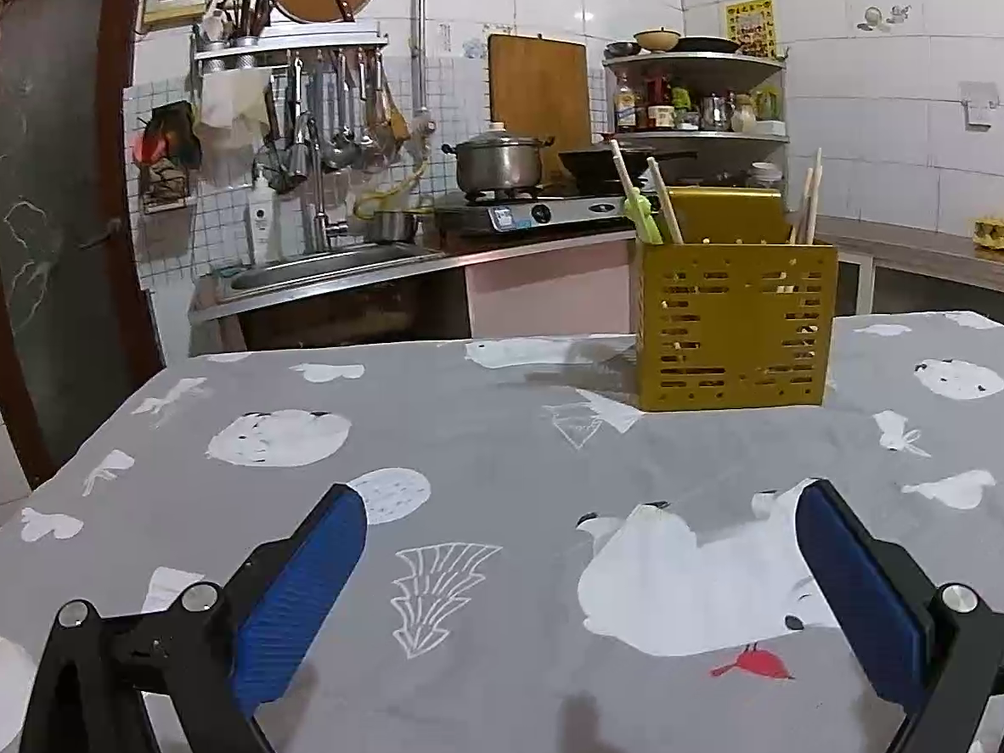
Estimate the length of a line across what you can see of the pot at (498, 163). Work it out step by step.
Physical size ≈ 23.8 cm
Opposite edges: (456, 166), (541, 162)
Size in pixels = √((541 − 456)² + (166 − 162)²) = 85 px
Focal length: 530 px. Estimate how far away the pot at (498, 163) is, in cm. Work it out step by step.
Distance from the camera = focal length × physical size ÷ size in pixels = 530 × 23.8 ÷ 85 = 148.4 cm
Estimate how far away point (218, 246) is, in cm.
125.6
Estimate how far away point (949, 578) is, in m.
0.196
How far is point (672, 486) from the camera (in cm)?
30.3
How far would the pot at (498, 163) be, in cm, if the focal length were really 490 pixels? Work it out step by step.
Distance from the camera = focal length × physical size ÷ size in pixels = 490 × 23.8 ÷ 85 = 137.2 cm
